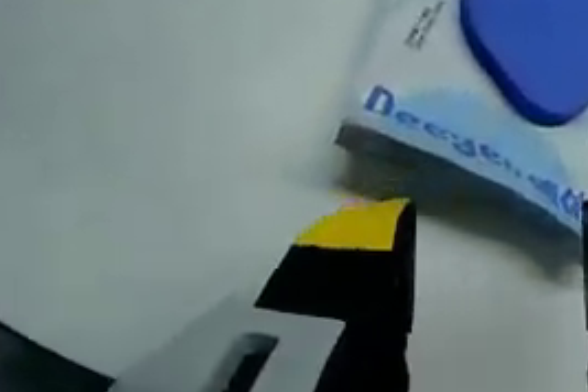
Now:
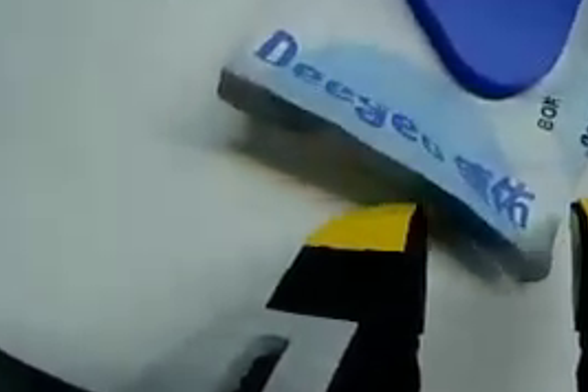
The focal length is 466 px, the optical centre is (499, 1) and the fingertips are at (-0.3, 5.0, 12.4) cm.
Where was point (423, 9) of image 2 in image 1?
[487, 57]
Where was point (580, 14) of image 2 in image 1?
out of view
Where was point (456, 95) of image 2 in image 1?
[522, 125]
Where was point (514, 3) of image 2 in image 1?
[561, 45]
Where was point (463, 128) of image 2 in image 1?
[533, 152]
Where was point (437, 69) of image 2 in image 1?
[503, 105]
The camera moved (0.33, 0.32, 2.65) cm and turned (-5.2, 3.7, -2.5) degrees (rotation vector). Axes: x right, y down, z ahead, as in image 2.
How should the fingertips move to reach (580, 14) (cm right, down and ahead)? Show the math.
Same point in image 1: out of view, so can't triangulate
Depth ≈ 17.8 cm
Right of the camera = (x - centre x) · depth / focal length = (580 - 499) · 17.8 / 466 = 3.1 cm
Down from the camera = (y - centre y) · depth / focal length = (14 - 1) · 17.8 / 466 = 0.5 cm
Offset = (right, down, depth) - fingertips = (3.1, 0.5, 17.8) - (-0.3, 5.0, 12.4) = (3.4, -4.5, 5.4) cm
If I closed now, would that point be between the fingertips? no
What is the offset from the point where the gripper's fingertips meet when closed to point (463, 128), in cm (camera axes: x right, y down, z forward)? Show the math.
Same point in image 1: (533, 152)
Lens distortion: too large to triangulate
Depth ≈ 13.0 cm
Right of the camera ≈ -1.0 cm
Down from the camera ≈ 3.7 cm
Offset = (right, down, depth) - fingertips = (-1.0, 3.7, 13.0) - (-0.3, 5.0, 12.4) = (-0.7, -1.3, 0.6) cm
If I closed now, would that point be between the fingertips? maybe
